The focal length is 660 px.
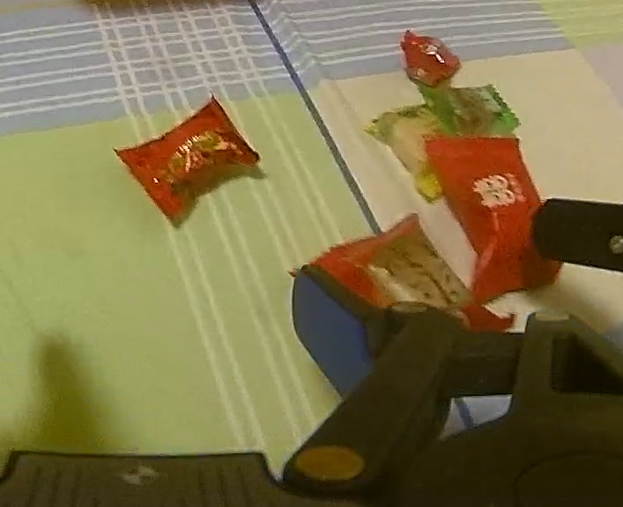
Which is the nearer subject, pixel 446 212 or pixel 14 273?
pixel 14 273

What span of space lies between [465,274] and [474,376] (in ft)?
0.51

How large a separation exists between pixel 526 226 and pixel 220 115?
12.2 cm

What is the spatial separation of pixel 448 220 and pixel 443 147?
29 mm

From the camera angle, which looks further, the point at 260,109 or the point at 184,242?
the point at 260,109

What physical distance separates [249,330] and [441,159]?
99 mm

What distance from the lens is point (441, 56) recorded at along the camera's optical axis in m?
0.29

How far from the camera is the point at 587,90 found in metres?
0.33

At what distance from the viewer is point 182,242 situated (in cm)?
22.7

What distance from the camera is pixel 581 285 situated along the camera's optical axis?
258 millimetres

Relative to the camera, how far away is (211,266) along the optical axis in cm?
22.5

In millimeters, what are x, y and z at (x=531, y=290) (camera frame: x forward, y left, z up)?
(250, -87, -17)

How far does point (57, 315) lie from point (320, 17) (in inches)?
7.54

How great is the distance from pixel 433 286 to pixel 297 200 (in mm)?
64

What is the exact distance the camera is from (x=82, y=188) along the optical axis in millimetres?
227

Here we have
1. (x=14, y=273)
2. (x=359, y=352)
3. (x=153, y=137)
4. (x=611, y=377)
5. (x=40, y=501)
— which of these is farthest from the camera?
(x=153, y=137)

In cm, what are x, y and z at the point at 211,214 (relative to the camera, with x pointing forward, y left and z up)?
(23.6, 3.6, 1.4)

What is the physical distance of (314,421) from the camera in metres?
0.21

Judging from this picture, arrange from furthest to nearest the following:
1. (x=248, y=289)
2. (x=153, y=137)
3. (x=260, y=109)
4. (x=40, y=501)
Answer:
(x=260, y=109) → (x=153, y=137) → (x=248, y=289) → (x=40, y=501)

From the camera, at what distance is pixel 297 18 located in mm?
301

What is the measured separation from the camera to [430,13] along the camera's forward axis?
12.83 inches

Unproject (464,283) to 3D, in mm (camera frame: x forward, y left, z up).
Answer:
(227, -54, -12)

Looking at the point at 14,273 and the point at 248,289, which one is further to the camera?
the point at 248,289
